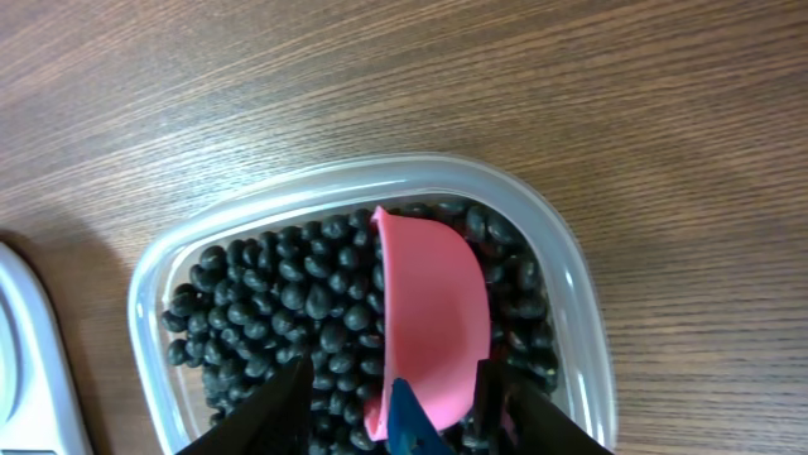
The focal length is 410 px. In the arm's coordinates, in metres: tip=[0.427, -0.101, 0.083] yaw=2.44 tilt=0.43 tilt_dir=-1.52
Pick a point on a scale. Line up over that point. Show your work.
Scale: pixel (41, 415)
Where the gripper would land: (463, 281)
Error right in the picture ≈ -0.278 m
Error up in the picture ≈ -0.113 m
Picture right, in the arm's axes = (cos(yaw), sin(yaw)) = (cos(2.44), sin(2.44)) = (-0.764, 0.645)
Picture up, in the arm's axes = (-sin(yaw), cos(yaw)) = (-0.645, -0.764)
Move = error right × picture right + error up × picture up = -0.278 × (-0.764, 0.645) + (-0.113) × (-0.645, -0.764) = (0.285, -0.093) m
New position = tip + move = (0.427, -0.101) + (0.285, -0.093) = (0.712, -0.194) m
Distance to move = √(0.285² + (-0.093)²) = 0.300 m
Already lined up (within 0.02 m)? 0.300 ≥ 0.02, so no
